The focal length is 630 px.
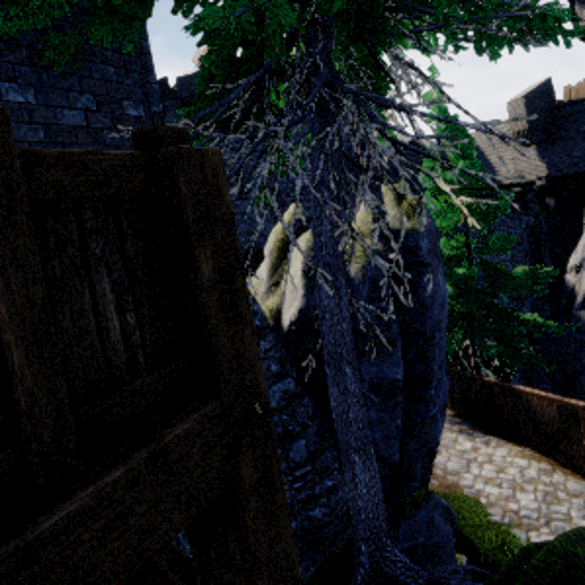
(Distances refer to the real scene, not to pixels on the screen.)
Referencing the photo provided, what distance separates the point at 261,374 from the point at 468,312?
723 inches

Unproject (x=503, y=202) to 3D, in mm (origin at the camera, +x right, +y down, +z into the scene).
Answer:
(6750, -2896, 19077)

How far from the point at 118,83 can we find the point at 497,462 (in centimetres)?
1297

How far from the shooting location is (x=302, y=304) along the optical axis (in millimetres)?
9156

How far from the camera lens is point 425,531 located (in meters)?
5.58

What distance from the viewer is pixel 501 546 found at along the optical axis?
43.0 feet

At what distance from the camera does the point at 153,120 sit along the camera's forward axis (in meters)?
8.09

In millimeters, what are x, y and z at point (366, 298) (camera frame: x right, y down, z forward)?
(1111, 50, 8945)

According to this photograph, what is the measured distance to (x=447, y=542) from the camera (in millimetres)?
5884

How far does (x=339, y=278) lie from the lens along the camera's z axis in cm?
513

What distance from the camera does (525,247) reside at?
81.7ft

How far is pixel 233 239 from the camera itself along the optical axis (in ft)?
9.14

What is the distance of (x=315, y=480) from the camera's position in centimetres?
848

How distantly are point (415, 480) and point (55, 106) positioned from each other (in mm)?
7400

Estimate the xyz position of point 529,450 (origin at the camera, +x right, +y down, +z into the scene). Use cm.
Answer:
(636, 414, 1647)
